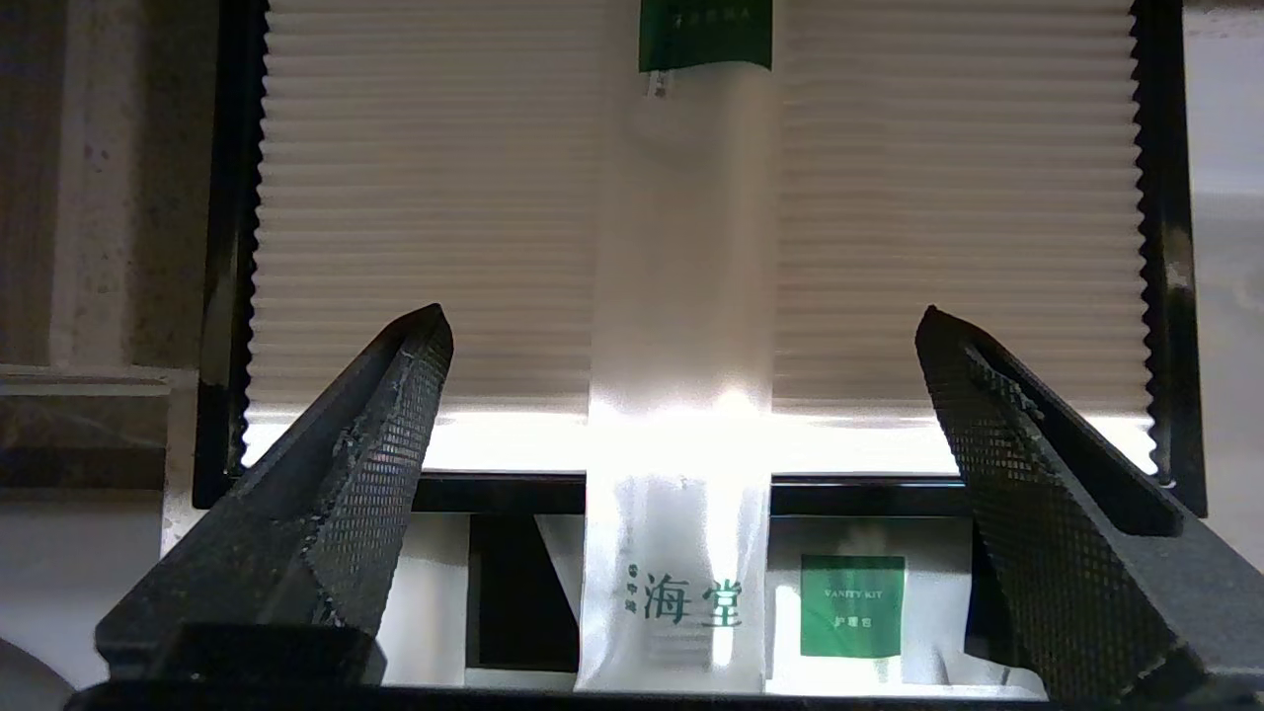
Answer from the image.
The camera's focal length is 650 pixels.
**If detections are sorted by top-left-origin y in ascending order, which comes first, the green vanity kit label at 849,584 or the long slim white translucent packet at 682,319?
(A) the green vanity kit label (B) the long slim white translucent packet**
B

**Cropping away the lower part of the picture bit by bit, which of the long slim white translucent packet at 682,319 or the green vanity kit label at 849,584 is the last to remain?
(A) the long slim white translucent packet (B) the green vanity kit label**
A

**Which border of the frame, right or left, lies furthest from the green vanity kit label at 849,584?
(A) right (B) left**
B

